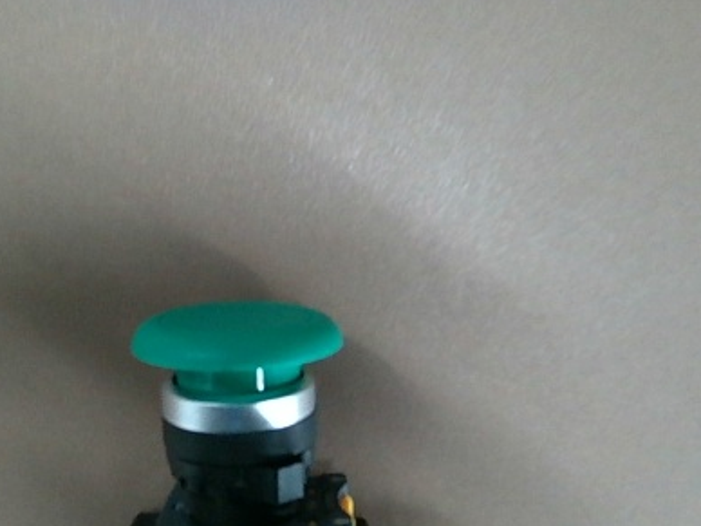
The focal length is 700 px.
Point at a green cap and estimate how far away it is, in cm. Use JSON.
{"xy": [239, 342], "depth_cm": 12.2}
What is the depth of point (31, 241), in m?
0.15
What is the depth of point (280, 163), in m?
0.15
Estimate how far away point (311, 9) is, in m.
0.14
